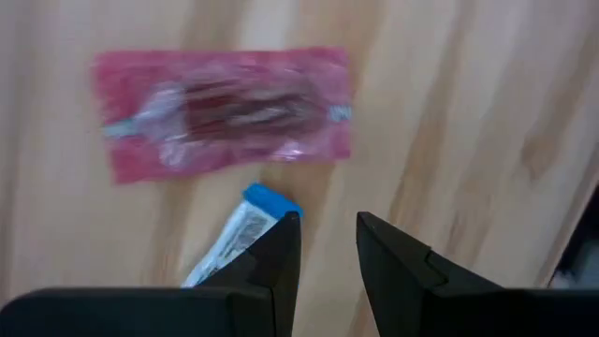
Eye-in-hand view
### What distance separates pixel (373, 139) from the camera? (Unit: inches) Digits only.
6.7

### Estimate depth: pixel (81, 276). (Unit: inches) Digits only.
5.6

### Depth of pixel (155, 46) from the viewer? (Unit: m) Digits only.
0.126

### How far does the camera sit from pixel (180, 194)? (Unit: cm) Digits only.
14.7

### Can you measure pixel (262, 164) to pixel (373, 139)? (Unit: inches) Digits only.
2.5

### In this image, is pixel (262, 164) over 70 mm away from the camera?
Yes.

